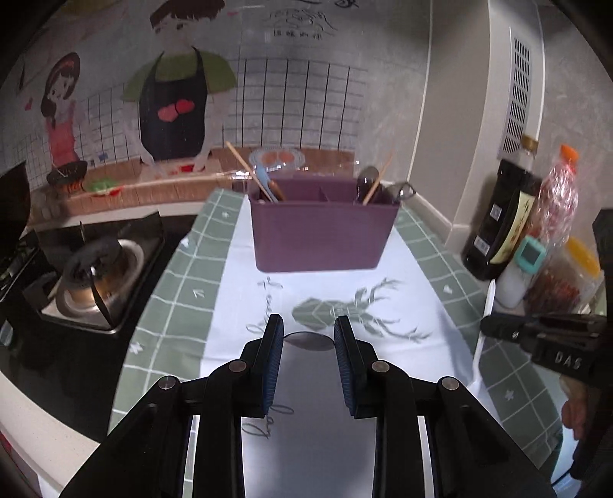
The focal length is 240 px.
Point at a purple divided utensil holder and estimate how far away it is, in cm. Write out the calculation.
Position in the image: (318, 230)
Opposite edges: (252, 225), (394, 221)
Size in the image = √((394 - 252)² + (225 - 221)²) = 142 px
Actual size ≈ 18.0 cm
Depth = focal length · actual size / size in the image = 240 · 18.0 / 142 = 30.4 cm
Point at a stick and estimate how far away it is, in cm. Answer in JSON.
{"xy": [235, 153], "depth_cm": 28.1}
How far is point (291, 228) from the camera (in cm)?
28.0
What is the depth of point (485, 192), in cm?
33.9
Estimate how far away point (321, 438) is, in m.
0.15
